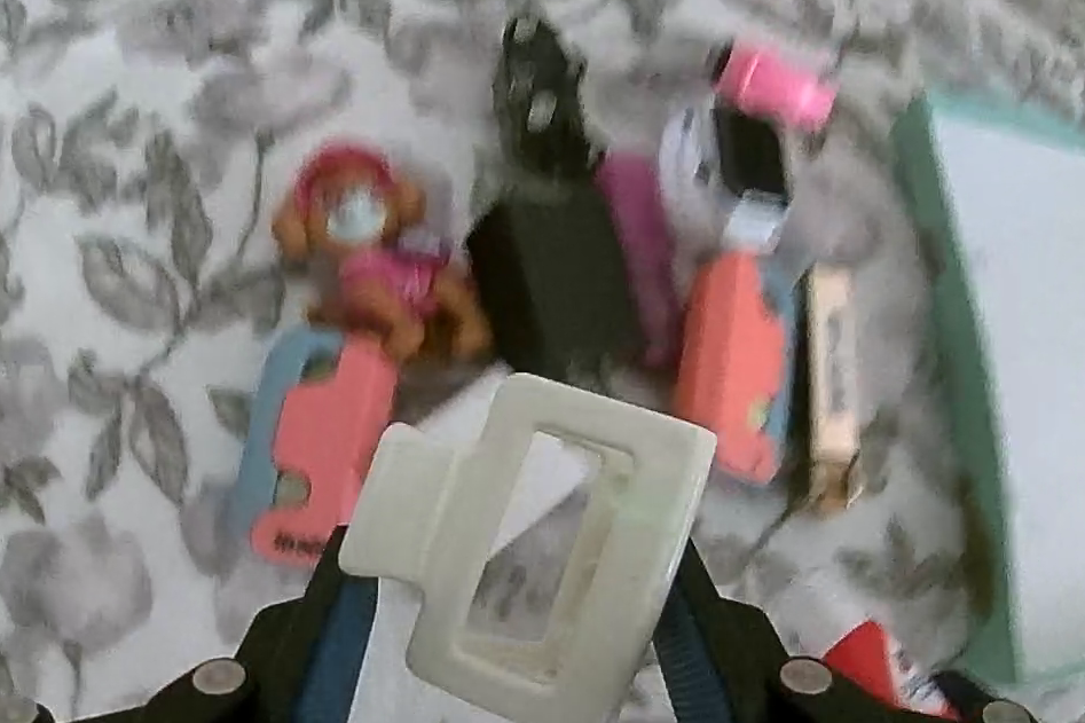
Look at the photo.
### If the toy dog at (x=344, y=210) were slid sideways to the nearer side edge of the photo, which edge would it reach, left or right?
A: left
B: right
A: left

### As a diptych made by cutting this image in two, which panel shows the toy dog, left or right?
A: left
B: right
A: left

